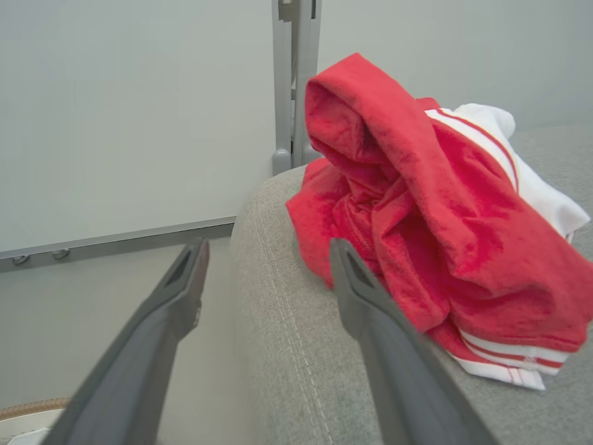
does the surface at (46, 167) sit further than 300 mm away from the lens
(yes/no) Yes.
Which of the surface at (2, 69) and the surface at (303, 396) is at the front, depth-wise? The surface at (303, 396).
How far from the camera would you say the surface at (452, 288) is? Approx. 170 mm.
is the surface at (435, 70) further away than 300 mm from cam
(yes/no) Yes.
